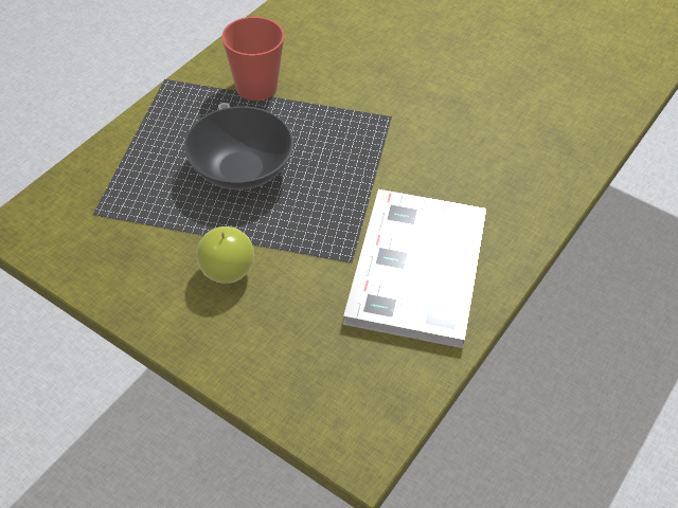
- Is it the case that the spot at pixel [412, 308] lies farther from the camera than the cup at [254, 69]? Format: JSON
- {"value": false}
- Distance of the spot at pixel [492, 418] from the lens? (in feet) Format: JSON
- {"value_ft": 5.8}
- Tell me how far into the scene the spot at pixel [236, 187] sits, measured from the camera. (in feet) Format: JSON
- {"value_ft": 4.0}
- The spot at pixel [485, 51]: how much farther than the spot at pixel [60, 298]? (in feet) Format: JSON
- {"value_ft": 1.1}
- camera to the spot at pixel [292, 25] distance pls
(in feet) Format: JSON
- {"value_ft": 4.9}
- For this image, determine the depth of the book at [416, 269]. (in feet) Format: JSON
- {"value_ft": 3.8}
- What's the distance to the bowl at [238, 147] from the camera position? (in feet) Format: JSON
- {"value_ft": 4.3}
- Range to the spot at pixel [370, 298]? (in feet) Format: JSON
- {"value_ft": 3.7}
